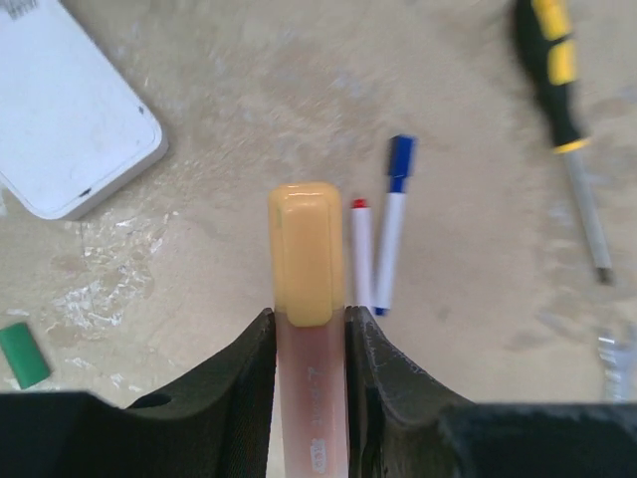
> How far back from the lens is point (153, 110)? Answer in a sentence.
The distance between the camera and point (153, 110) comes out to 0.226 m.
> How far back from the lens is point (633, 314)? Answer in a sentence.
The distance between the camera and point (633, 314) comes out to 0.291 m.
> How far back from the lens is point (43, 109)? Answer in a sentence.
The distance between the camera and point (43, 109) comes out to 0.195 m.
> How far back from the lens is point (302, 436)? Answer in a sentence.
The distance between the camera and point (302, 436) comes out to 0.146 m.
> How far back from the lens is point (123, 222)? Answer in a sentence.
The distance between the camera and point (123, 222) comes out to 0.224 m.
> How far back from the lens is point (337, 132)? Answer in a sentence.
The distance between the camera and point (337, 132) comes out to 0.246 m.
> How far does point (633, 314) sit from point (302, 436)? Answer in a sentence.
A string stretched from point (302, 436) to point (633, 314) would measure 0.273 m.
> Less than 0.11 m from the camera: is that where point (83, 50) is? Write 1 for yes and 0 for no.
0
